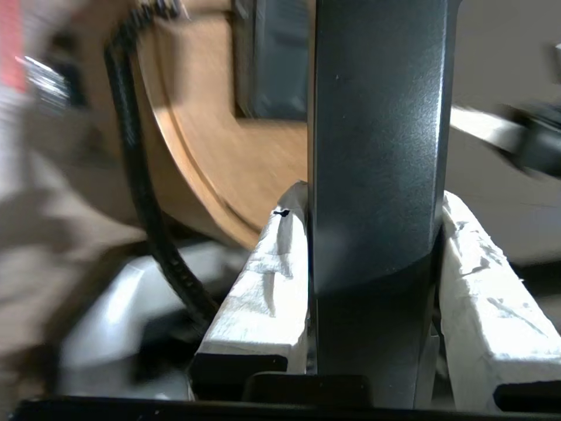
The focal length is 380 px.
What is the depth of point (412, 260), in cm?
11.9
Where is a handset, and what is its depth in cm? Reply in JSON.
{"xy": [376, 145], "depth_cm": 11.1}
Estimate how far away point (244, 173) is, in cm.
33.5
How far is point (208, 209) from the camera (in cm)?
30.9
